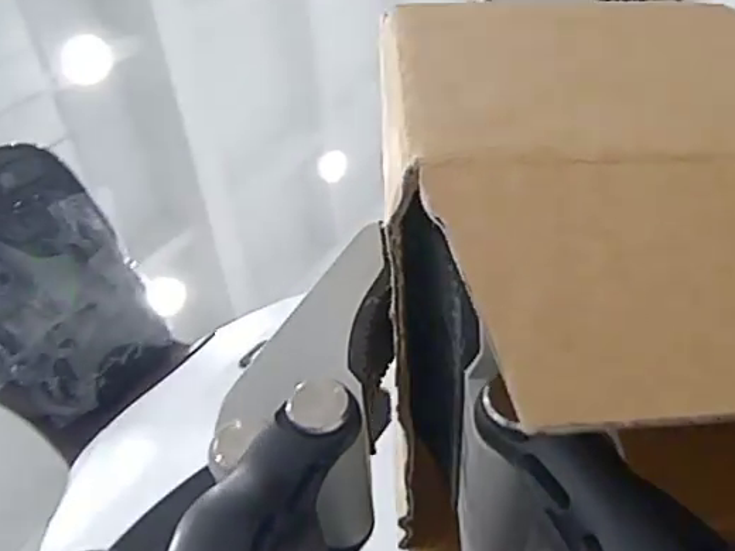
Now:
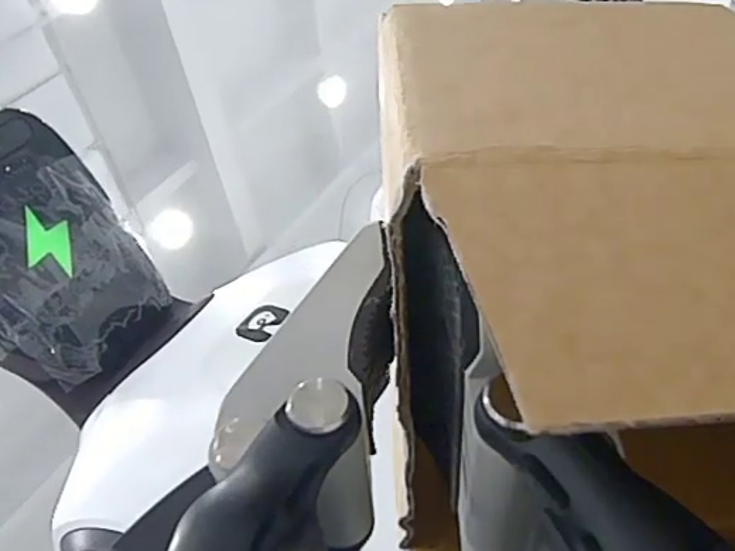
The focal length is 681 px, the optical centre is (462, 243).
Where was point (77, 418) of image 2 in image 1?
[67, 456]
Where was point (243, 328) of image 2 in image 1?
[242, 361]
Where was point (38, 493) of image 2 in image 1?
out of view
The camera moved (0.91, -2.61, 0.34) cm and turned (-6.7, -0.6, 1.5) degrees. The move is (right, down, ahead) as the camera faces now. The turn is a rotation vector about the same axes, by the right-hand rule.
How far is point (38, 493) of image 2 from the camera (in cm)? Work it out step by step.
Match in image 1: out of view, so can't triangulate
Depth by eye ≈ 397.5 cm
